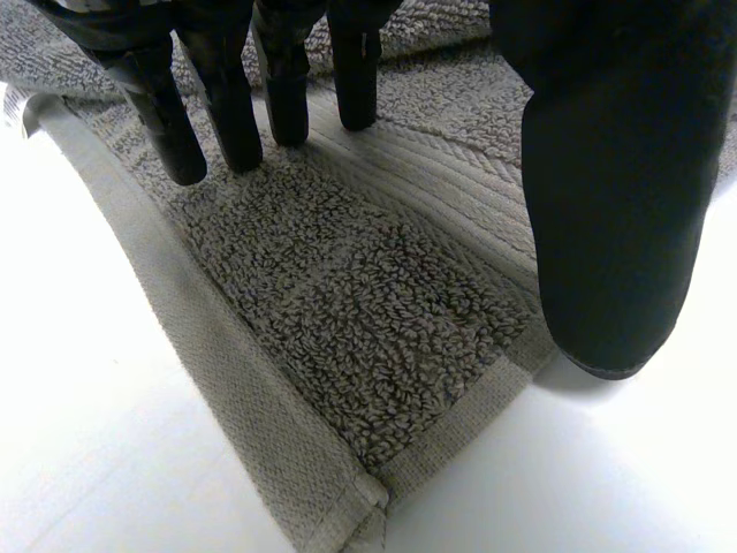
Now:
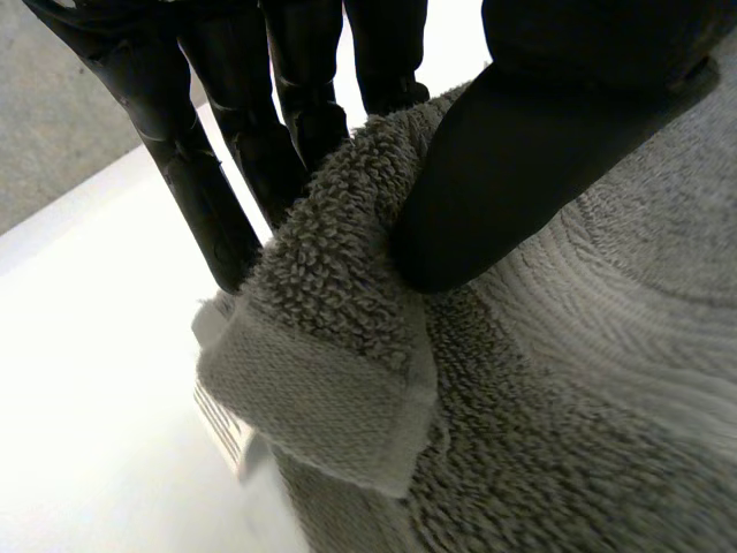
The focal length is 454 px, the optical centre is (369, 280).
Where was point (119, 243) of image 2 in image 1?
out of view
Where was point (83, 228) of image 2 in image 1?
out of view
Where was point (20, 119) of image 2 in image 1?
out of view
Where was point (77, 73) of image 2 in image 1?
out of view
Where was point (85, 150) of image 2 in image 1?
out of view
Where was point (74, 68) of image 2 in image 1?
out of view
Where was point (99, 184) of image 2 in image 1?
out of view
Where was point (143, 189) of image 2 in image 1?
out of view
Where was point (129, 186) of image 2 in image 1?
out of view
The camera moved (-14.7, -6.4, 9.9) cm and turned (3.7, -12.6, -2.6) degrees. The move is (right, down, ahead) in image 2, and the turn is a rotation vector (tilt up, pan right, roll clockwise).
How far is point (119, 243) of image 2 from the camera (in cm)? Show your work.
Same point in image 1: out of view, so can't triangulate
Depth by eye ≈ 39.9 cm
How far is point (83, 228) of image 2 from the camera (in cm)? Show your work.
Same point in image 1: out of view, so can't triangulate
Depth by eye ≈ 45.8 cm
